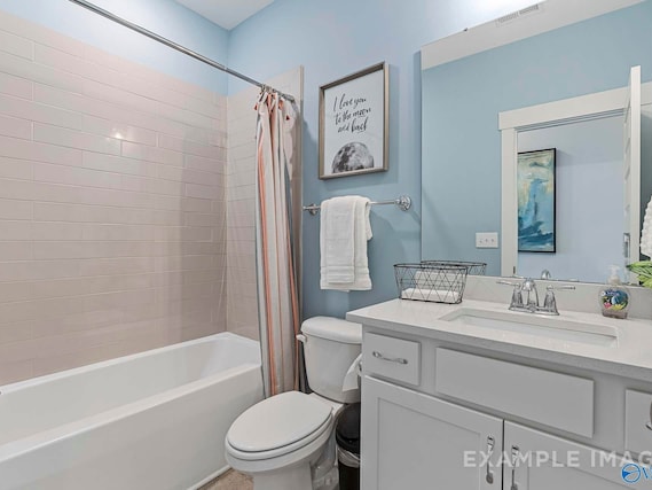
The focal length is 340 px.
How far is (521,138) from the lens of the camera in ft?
4.36

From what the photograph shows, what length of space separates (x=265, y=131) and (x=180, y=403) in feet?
4.65

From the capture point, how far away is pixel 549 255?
4.17 ft

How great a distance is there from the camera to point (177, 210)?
2.28 meters

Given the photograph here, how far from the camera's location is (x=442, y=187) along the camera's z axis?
152cm

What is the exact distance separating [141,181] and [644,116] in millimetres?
2380

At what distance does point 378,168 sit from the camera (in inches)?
67.6

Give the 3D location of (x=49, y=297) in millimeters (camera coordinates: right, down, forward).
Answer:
(-1416, 270, 1772)

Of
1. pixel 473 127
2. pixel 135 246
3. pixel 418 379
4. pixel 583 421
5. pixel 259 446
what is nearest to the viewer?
pixel 583 421

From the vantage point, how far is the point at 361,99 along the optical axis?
1792 millimetres

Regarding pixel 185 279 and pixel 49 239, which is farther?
pixel 185 279

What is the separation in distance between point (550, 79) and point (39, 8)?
238cm

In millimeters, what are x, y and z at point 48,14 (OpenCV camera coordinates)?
(-1405, -1167, 1751)

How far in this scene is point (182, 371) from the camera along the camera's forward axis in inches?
87.4

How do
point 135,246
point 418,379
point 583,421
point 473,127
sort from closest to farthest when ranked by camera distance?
point 583,421
point 418,379
point 473,127
point 135,246

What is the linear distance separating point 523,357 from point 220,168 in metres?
2.26

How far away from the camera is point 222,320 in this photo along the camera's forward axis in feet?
8.35

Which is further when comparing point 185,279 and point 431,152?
point 185,279

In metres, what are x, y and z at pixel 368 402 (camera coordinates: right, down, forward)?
(0.14, 0.51, 1.12)

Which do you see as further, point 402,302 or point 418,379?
point 402,302

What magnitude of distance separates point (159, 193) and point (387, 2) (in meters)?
1.69

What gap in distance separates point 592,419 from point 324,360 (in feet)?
3.61

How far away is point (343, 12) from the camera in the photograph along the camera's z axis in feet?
6.13
